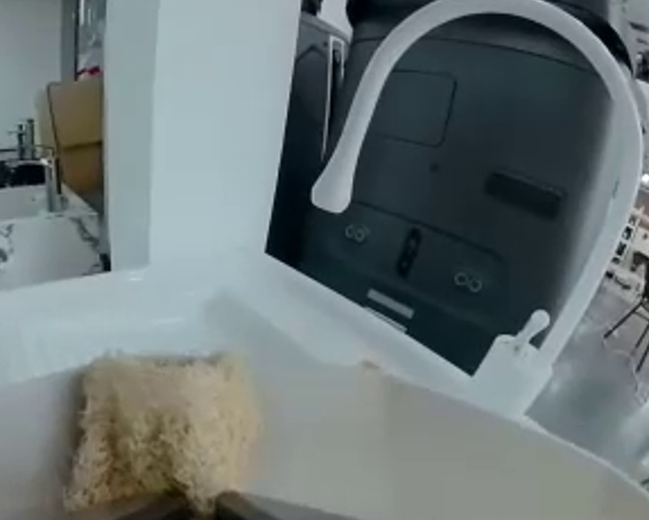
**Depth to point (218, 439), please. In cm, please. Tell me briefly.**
Around 9.1 cm.

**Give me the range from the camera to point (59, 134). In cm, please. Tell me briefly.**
Point (59, 134) sits about 107.0 cm away.

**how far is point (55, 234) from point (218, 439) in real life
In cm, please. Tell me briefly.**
~72.3 cm

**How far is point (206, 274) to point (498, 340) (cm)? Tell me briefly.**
Around 39.5 cm.

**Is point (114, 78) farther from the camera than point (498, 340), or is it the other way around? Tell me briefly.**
Point (114, 78) is deeper.

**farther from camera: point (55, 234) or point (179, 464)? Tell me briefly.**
That's point (55, 234).

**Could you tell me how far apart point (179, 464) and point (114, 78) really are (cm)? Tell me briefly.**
Just about 61.5 cm.

